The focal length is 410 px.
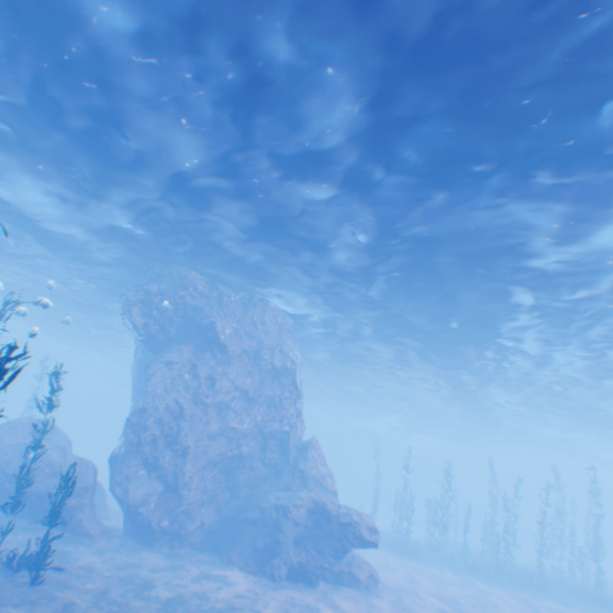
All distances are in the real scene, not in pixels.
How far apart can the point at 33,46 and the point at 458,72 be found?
1048 centimetres

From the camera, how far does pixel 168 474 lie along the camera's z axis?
16.7 meters

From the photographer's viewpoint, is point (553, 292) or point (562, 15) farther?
point (553, 292)

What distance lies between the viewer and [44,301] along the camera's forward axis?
15.1 metres

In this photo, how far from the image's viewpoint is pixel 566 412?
111ft

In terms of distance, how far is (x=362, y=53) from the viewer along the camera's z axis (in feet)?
30.4

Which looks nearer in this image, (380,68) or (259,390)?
(380,68)

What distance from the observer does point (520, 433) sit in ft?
150

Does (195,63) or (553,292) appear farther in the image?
(553,292)

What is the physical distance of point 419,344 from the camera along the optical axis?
2564 cm

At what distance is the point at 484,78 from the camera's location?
9.38 meters

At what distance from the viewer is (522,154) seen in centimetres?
1106

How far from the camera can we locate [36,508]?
15241mm

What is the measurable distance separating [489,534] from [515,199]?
31.7 metres

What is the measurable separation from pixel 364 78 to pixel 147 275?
15478 millimetres

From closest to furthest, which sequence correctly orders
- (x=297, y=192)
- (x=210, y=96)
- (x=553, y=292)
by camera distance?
(x=210, y=96)
(x=297, y=192)
(x=553, y=292)

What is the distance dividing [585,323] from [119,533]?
22.5 m

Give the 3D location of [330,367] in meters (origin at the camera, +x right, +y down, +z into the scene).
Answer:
(1.98, 5.32, 34.94)

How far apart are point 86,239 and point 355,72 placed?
54.0ft

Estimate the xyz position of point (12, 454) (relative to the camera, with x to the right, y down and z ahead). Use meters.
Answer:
(-12.59, 6.35, 16.58)

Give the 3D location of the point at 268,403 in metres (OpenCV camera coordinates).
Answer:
(-2.03, 5.04, 20.77)

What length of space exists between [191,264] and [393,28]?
1479cm

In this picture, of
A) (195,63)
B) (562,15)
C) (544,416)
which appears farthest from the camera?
(544,416)
